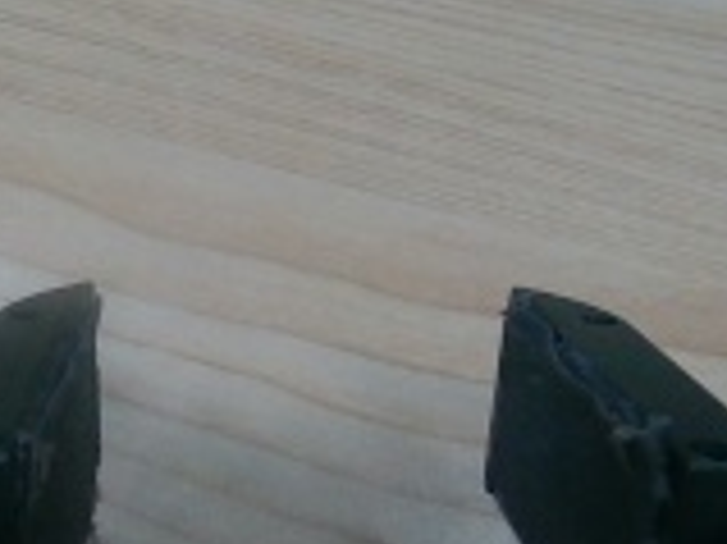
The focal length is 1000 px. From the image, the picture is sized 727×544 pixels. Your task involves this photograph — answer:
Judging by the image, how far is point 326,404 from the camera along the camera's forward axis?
13.2 centimetres

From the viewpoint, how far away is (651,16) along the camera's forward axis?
20.0 cm

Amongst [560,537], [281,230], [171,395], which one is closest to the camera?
[560,537]

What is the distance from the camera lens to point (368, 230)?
153 mm

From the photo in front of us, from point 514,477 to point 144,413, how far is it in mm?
51

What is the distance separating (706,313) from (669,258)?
11 millimetres

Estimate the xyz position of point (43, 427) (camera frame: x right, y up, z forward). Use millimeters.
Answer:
(-24, -12, 73)

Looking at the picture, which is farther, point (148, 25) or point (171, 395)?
point (148, 25)

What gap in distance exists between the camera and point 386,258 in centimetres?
15.0

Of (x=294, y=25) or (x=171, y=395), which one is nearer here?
(x=171, y=395)

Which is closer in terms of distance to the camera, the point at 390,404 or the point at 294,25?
the point at 390,404

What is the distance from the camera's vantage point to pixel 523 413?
0.094m

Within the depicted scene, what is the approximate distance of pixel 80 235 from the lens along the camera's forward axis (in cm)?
14.2

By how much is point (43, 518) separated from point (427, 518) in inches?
2.45

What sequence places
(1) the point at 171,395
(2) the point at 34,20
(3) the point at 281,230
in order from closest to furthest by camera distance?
(1) the point at 171,395 → (3) the point at 281,230 → (2) the point at 34,20

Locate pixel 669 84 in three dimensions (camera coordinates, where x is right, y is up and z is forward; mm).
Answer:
(53, 33, 188)

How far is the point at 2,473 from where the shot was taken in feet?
0.216

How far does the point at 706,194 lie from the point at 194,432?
95 mm

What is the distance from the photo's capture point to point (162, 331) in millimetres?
134

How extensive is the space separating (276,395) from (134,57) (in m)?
0.070

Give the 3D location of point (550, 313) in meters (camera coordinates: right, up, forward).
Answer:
(0.017, -0.004, 0.094)

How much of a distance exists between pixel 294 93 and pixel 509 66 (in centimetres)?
4.0

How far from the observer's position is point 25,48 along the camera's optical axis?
6.48 inches
